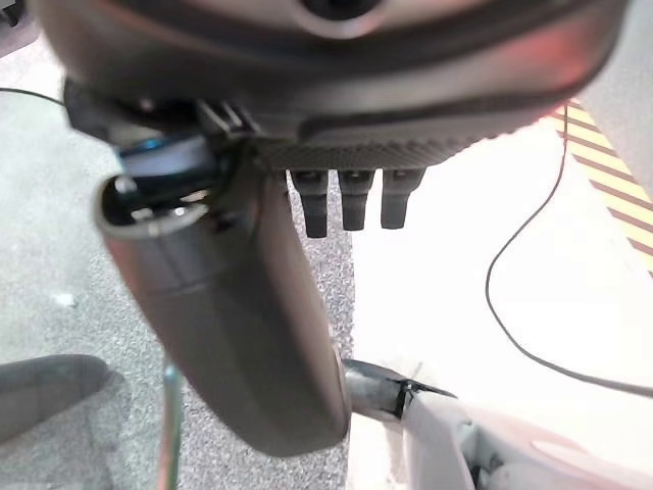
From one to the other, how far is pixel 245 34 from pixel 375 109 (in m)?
0.020

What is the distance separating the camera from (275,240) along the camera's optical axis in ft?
0.188

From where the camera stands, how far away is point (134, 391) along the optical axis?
1.641 ft

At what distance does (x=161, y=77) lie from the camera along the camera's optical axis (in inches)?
1.66

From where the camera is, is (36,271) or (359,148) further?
(36,271)

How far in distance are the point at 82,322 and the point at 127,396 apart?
0.172m

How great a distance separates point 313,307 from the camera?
7.1cm

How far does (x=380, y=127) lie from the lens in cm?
4.9

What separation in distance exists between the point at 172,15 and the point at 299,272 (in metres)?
0.045

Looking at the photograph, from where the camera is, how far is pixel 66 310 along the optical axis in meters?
0.569

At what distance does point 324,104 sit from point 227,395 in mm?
57

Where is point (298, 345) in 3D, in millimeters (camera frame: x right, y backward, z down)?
(-6, -65, 19)

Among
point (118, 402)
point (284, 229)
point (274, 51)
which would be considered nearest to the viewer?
point (274, 51)

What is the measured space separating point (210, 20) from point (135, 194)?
0.029 metres

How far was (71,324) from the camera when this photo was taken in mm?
559

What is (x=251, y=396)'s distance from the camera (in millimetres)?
64

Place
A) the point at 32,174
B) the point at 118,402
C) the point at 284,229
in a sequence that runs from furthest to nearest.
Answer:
the point at 32,174
the point at 118,402
the point at 284,229

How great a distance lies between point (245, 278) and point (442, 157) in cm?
5.2

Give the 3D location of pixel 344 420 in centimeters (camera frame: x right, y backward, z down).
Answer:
(0.5, -8.4, 4.5)

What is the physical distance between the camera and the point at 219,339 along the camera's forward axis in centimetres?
5.6

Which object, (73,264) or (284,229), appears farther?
(73,264)

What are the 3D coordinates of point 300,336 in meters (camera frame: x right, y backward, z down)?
(-0.005, -0.065, 0.017)
